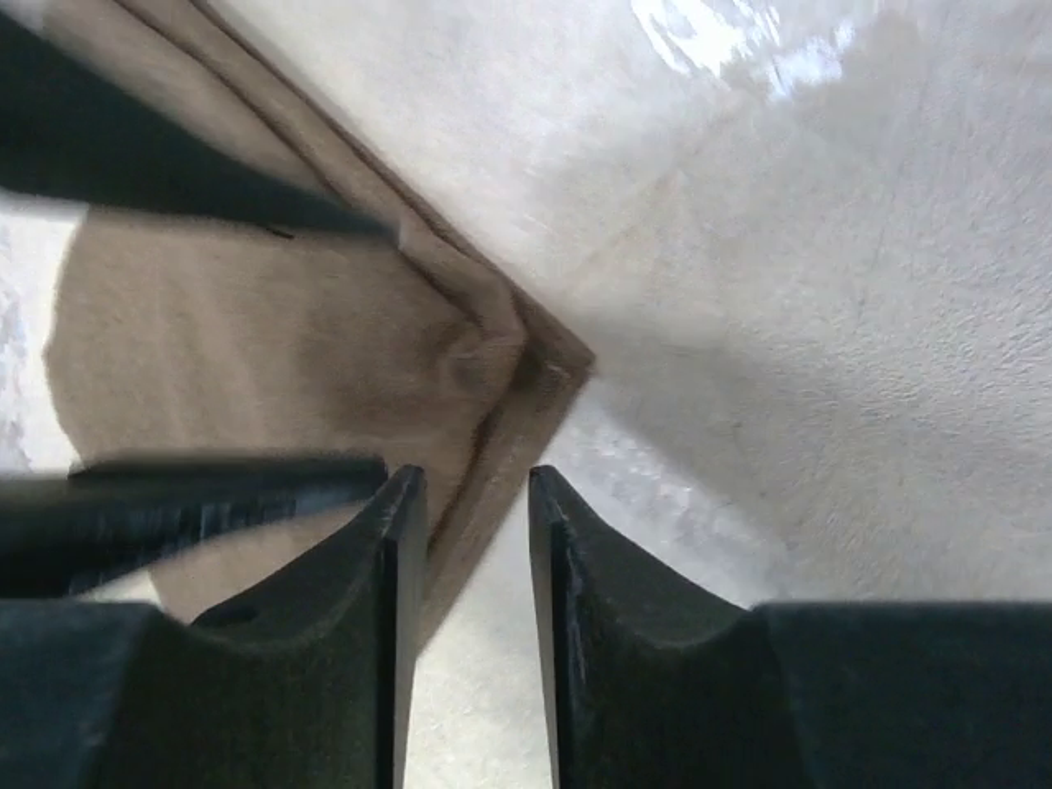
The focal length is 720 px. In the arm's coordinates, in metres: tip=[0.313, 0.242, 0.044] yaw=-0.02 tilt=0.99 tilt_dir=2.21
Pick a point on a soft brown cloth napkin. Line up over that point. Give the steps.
Soft brown cloth napkin: at (253, 341)
Spot straight below the gripper: (574, 450)
Error right in the image ≈ -0.132 m
Error up in the image ≈ 0.019 m
Image right, in the arm's axes = (cos(yaw), sin(yaw)) = (cos(-0.02), sin(-0.02)) = (1.000, -0.020)
Image up, in the arm's axes = (-sin(yaw), cos(yaw)) = (0.020, 1.000)
Move = error right · image right + error up · image up = -0.132 · (1.000, -0.020) + 0.019 · (0.020, 1.000) = (-0.132, 0.022) m
New position = tip + move = (0.313, 0.242) + (-0.132, 0.022) = (0.181, 0.264) m
Distance to move = √((-0.132)² + 0.022²) = 0.134 m
Lined up already (within 0.02 m)? 0.134 ≥ 0.02, so no
